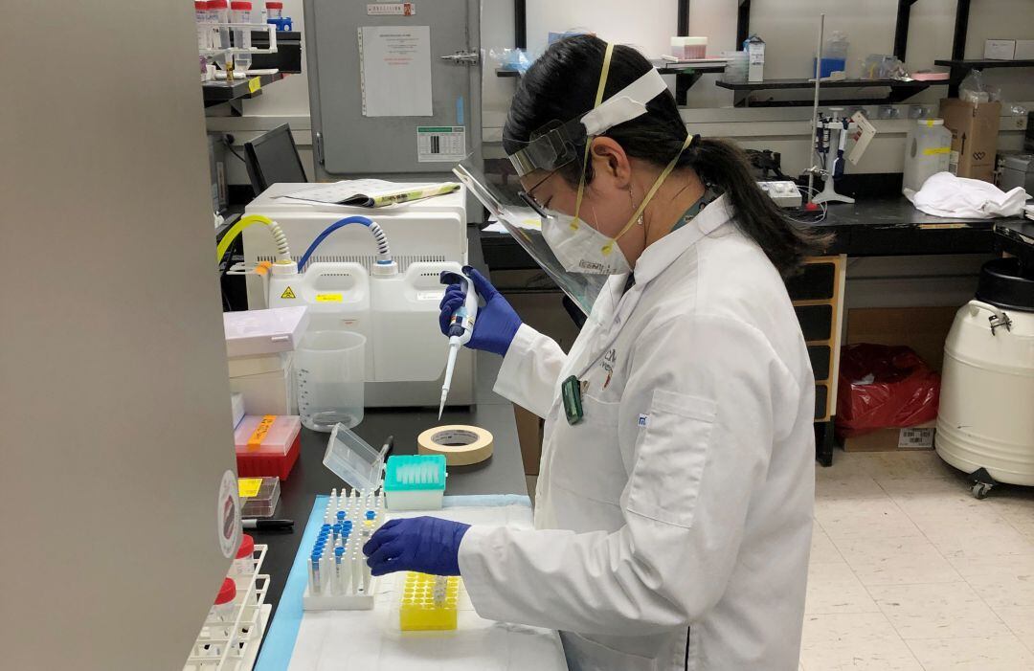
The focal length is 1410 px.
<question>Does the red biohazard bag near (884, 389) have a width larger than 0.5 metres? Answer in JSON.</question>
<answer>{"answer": false}</answer>
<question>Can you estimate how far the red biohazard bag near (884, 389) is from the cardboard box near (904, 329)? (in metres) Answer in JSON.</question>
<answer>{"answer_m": 0.48}</answer>
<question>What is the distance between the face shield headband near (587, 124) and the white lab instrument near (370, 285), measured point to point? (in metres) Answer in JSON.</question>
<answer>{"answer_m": 0.84}</answer>
